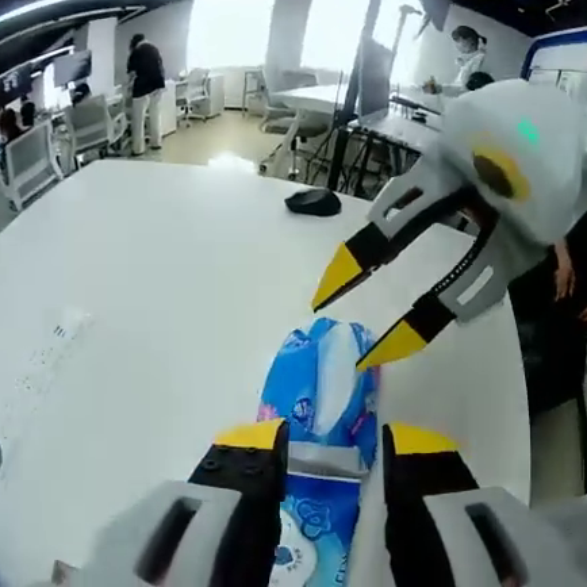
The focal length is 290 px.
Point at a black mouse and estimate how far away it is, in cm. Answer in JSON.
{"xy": [314, 200], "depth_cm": 47.6}
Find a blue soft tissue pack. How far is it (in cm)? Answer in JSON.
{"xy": [326, 390], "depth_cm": 21.2}
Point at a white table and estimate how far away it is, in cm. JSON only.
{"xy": [161, 291], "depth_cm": 31.7}
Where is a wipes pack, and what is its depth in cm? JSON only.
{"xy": [307, 534], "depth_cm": 14.6}
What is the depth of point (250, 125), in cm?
321.9
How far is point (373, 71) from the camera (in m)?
0.607
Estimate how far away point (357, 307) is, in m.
0.354
